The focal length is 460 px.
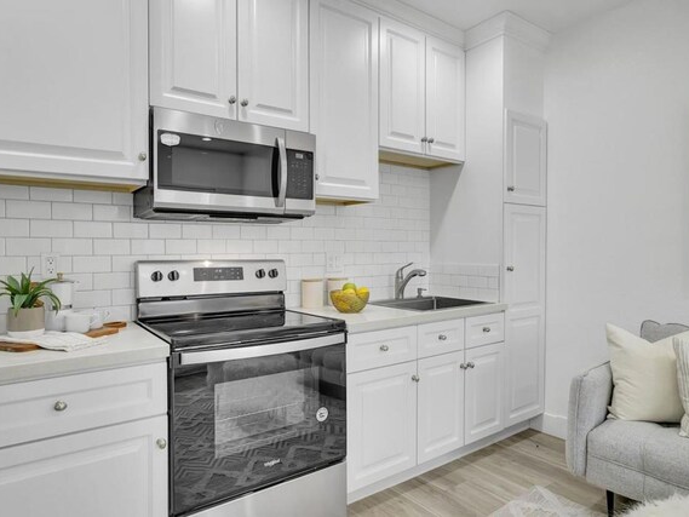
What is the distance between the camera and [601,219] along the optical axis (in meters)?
2.85

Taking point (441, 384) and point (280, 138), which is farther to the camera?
point (441, 384)

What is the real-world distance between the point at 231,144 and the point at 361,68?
3.06 ft

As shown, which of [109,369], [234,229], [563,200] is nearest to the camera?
[109,369]

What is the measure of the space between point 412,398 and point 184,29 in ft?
6.65

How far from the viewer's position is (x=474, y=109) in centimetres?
302

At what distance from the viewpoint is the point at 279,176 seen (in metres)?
2.13

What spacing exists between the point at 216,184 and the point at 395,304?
146 cm

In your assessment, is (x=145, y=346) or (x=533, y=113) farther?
(x=533, y=113)

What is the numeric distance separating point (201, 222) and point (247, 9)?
1012mm

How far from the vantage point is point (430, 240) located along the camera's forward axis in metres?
3.32

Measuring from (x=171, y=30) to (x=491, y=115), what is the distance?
1957mm

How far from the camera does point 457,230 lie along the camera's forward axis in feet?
10.3

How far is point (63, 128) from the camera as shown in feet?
5.38

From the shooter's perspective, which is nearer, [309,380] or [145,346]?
[145,346]

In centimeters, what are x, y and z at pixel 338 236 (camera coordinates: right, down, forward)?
(-4, -14, 282)

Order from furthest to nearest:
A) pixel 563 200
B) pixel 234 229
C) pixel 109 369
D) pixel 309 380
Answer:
pixel 563 200 > pixel 234 229 > pixel 309 380 > pixel 109 369

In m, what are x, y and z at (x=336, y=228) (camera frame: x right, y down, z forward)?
(-0.05, -0.19, 2.81)

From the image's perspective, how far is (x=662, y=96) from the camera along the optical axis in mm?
2582

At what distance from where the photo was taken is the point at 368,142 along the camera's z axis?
8.33 ft

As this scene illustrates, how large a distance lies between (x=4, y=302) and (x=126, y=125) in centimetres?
86

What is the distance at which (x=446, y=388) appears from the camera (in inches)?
100

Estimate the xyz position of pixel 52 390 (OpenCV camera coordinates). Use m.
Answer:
(-0.89, 0.40, 1.38)
